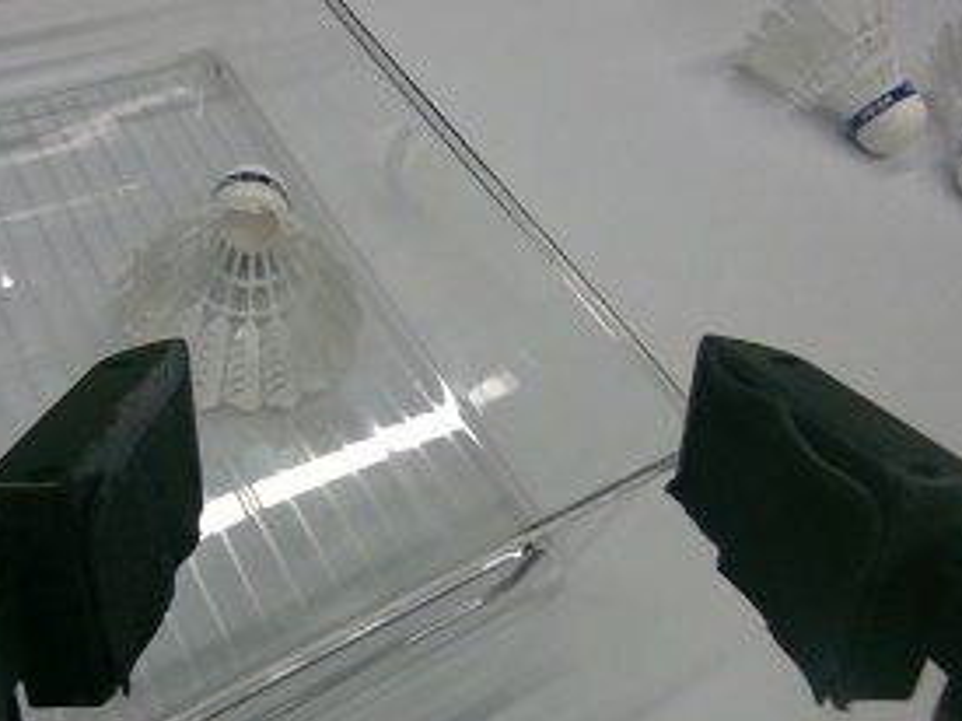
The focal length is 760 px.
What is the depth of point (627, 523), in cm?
22.3
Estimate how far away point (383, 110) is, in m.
0.307
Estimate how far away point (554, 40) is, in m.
0.351
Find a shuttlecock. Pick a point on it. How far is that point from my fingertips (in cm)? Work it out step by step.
Where the fingertips would meet: at (422, 387), depth ≈ 10.8 cm
Shuttlecock: at (243, 299), depth ≈ 23.9 cm
Forward = object depth − fingertip depth = 23.9 − 10.8 = 13.1 cm
Right of the fingertips ≈ -5.1 cm
Down from the fingertips ≈ -3.4 cm
Straight-line distance = √(forward² + right² + down²) = √(13.1² + (-5.1)² + (-3.4)²) = 14.5 cm
